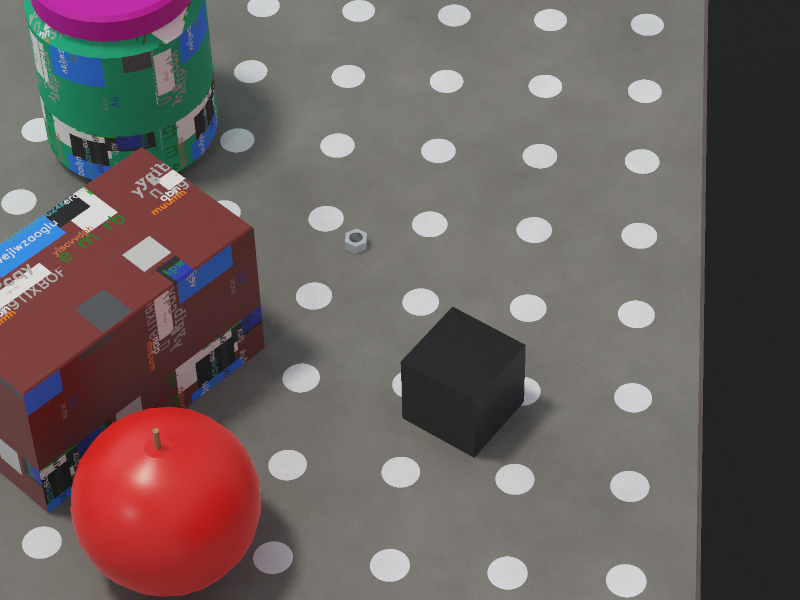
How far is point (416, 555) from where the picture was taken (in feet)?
3.237

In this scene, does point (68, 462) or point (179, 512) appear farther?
point (68, 462)

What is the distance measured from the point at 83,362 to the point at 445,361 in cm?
15.0

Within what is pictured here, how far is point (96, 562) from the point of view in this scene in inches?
37.36

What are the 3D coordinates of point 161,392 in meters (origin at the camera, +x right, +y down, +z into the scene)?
(-0.100, 0.039, 1.019)

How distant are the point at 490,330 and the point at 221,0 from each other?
286 millimetres

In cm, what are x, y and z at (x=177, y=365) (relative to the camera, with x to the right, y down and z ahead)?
(-9.3, 2.7, 101.7)

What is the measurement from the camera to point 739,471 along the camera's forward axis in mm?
2131

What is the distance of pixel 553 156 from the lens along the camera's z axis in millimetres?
1137

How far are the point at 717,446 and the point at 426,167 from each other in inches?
42.04

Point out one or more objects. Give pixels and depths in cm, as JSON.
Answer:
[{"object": "cube", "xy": [463, 381], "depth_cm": 99.9}, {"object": "box", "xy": [117, 315], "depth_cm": 97.2}]

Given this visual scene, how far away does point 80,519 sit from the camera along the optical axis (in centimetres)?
94.4

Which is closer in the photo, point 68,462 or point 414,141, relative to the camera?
point 68,462

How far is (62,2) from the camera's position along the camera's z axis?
3.473ft

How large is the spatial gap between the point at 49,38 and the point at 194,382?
0.553ft

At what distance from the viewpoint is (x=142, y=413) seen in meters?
0.958

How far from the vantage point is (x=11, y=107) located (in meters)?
1.167
